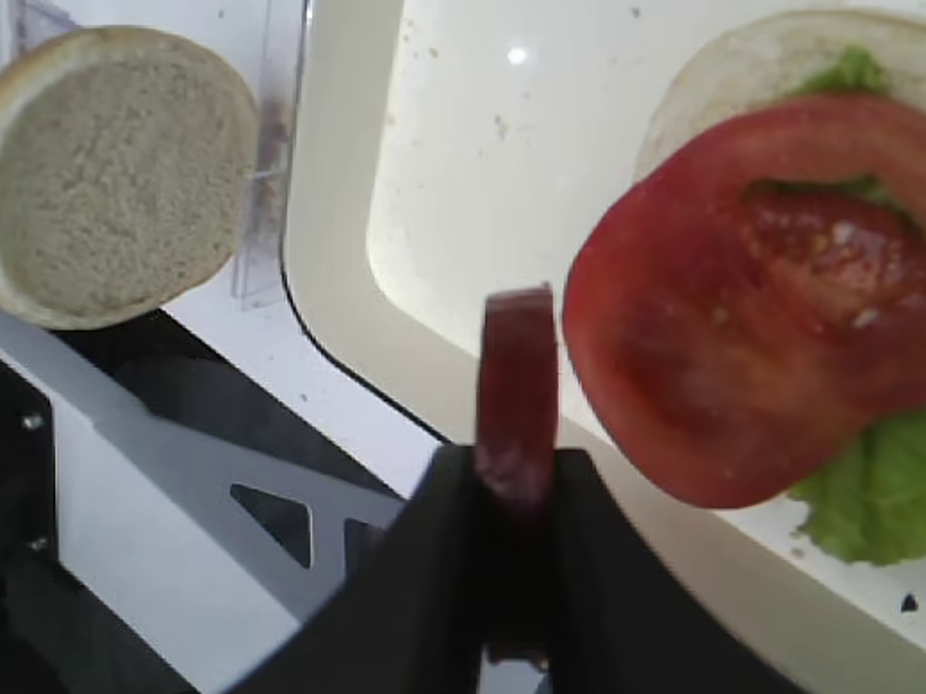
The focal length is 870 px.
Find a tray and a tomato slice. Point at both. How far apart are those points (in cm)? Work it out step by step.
Tray: pixel (507, 22), depth ≈ 20.8 cm
Tomato slice: pixel (750, 320), depth ≈ 15.9 cm
Offset across the image ≈ 8.2 cm
Depth offset = 20.8 − 15.9 = 4.9 cm
Total distance = √(offset across the image² + depth offset²) = √(8.2² + 4.9²) = 9.6 cm
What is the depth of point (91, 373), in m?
0.374
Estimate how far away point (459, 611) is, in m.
0.091
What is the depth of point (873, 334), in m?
0.147
